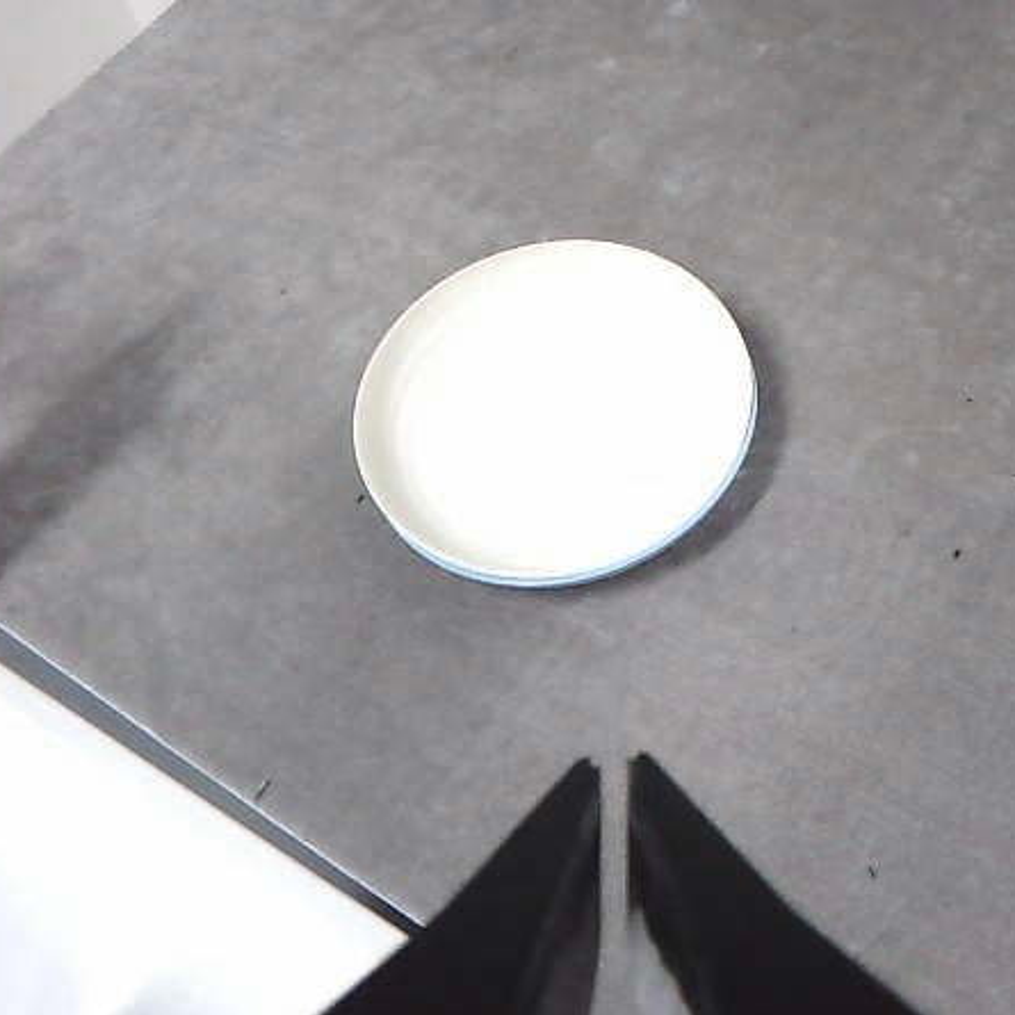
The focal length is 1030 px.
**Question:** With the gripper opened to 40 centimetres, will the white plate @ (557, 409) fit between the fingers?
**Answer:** Yes.

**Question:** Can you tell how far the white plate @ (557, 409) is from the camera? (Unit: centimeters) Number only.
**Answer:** 53.7

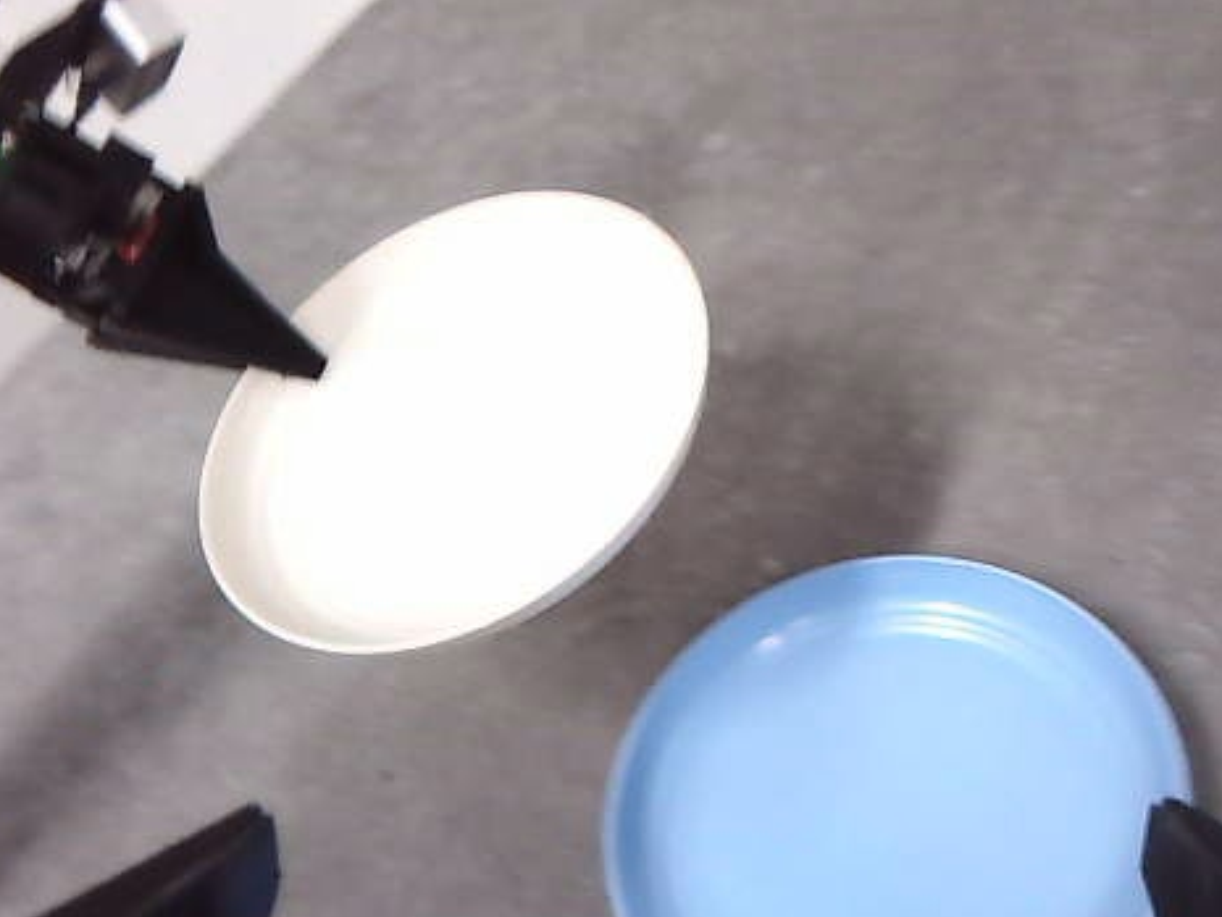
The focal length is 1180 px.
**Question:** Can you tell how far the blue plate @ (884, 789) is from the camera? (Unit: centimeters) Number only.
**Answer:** 43.2

